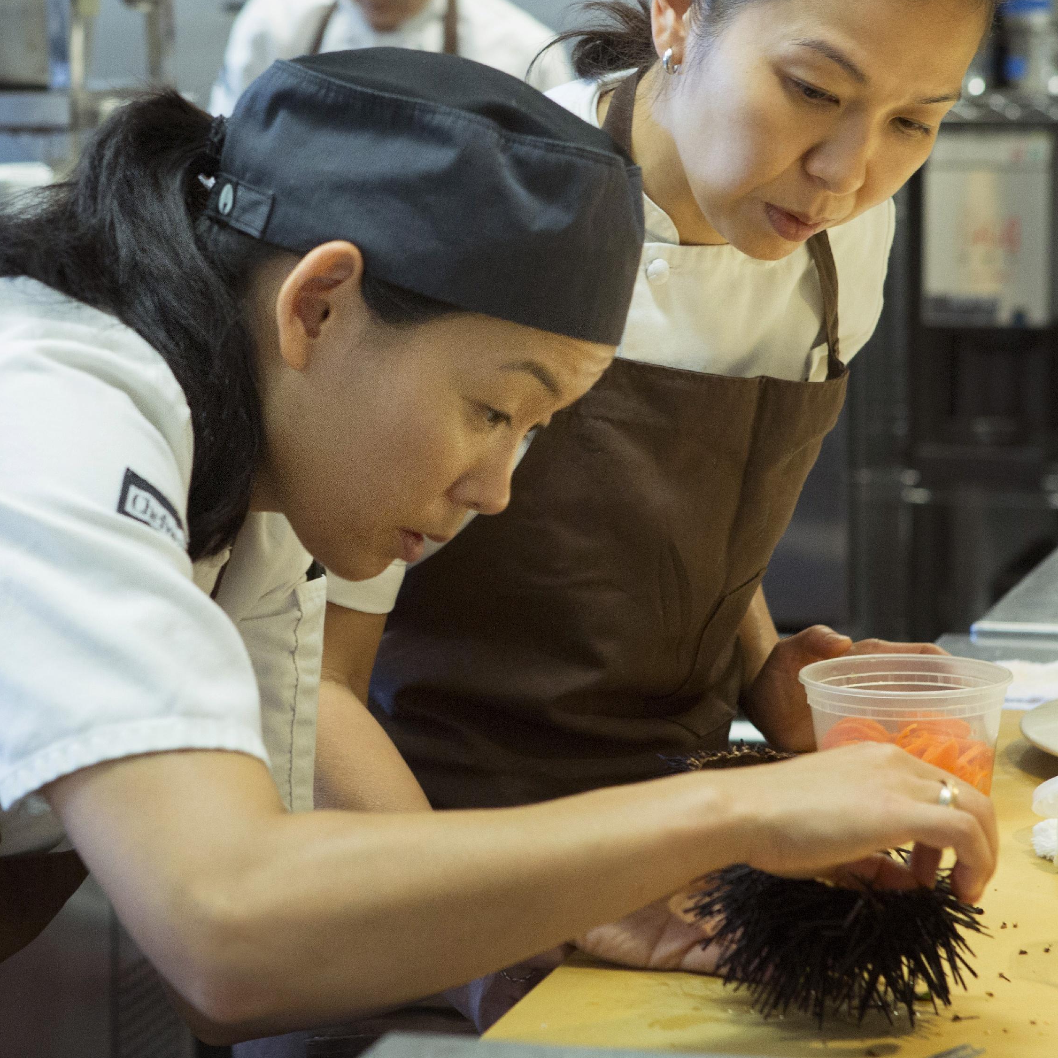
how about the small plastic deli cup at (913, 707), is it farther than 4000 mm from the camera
no

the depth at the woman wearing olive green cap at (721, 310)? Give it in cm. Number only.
193.0

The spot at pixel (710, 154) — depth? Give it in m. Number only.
1.778

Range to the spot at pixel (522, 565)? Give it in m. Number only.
1.894

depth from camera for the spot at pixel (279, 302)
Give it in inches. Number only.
59.1

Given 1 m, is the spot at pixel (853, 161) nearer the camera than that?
no

